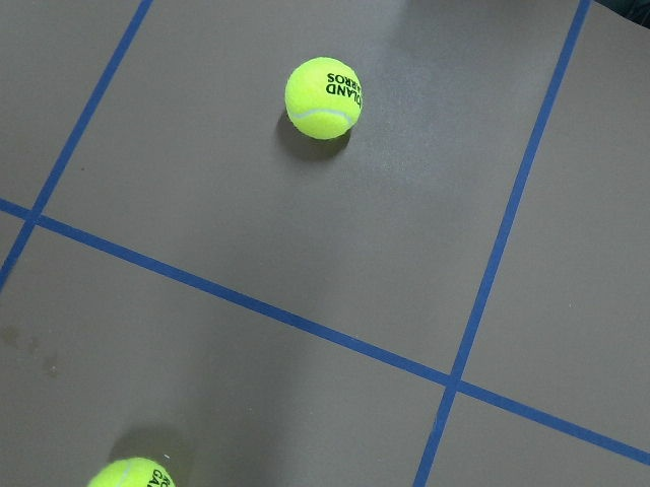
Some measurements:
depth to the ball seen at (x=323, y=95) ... 15.0 inches
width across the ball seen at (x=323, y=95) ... 2.5 inches
